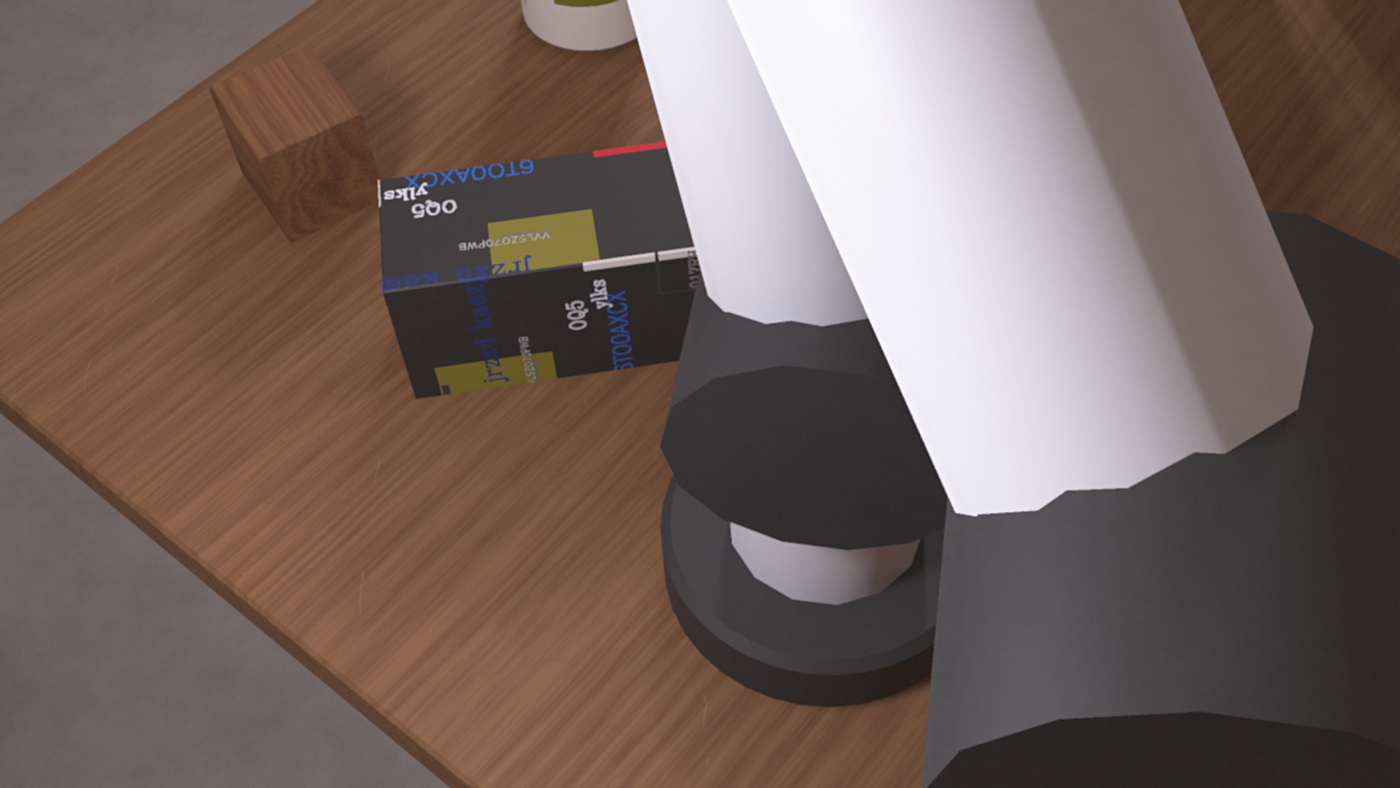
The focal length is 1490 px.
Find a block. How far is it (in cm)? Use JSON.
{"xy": [299, 142], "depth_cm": 66.8}
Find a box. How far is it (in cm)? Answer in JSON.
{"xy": [537, 268], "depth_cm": 59.6}
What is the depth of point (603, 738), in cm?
55.4
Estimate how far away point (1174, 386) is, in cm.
24.6
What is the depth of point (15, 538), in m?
1.50
